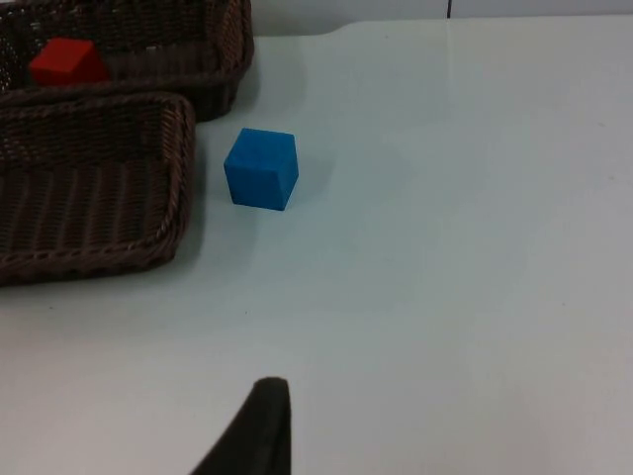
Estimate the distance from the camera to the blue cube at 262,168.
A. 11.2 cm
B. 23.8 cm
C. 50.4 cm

C. 50.4 cm

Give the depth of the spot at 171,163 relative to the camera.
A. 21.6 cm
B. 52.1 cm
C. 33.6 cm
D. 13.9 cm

B. 52.1 cm

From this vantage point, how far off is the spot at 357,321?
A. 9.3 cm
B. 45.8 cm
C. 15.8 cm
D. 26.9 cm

B. 45.8 cm

